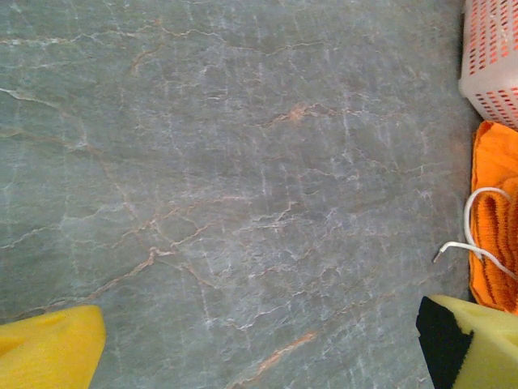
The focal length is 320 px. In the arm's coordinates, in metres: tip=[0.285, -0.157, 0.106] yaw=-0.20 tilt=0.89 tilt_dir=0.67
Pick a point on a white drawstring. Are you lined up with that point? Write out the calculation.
White drawstring: pixel (479, 251)
Going straight down, the gripper lands at: (148, 288)
Error right in the picture ≈ 0.404 m
Error up in the picture ≈ 0.018 m
Picture right, in the arm's axes = (cos(yaw), sin(yaw)) = (cos(-0.20), sin(-0.20)) = (0.980, -0.199)
Picture up, in the arm's axes = (-sin(yaw), cos(yaw)) = (0.199, 0.980)
Move = error right × picture right + error up × picture up = 0.404 × (0.980, -0.199) + 0.018 × (0.199, 0.980) = (0.400, -0.063) m
Goal = tip + move = (0.285, -0.157) + (0.400, -0.063) = (0.685, -0.220) m
Distance to move = √(0.400² + (-0.063)²) = 0.405 m
Lined up (within 0.02 m)? 0.405 ≥ 0.02, so no
